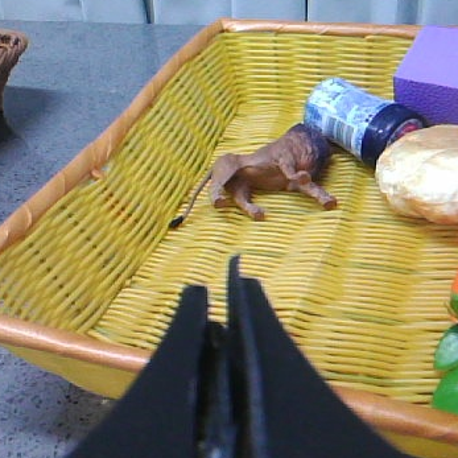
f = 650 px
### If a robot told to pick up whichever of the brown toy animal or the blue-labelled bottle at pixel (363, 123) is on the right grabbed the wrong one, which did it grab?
the brown toy animal

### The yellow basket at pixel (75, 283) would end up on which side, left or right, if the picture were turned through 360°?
left

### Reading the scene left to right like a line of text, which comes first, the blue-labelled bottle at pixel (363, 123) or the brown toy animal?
the brown toy animal

